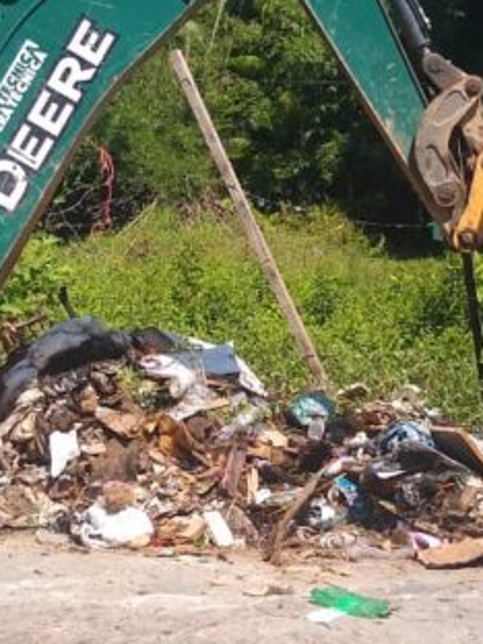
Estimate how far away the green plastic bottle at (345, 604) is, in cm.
513.7
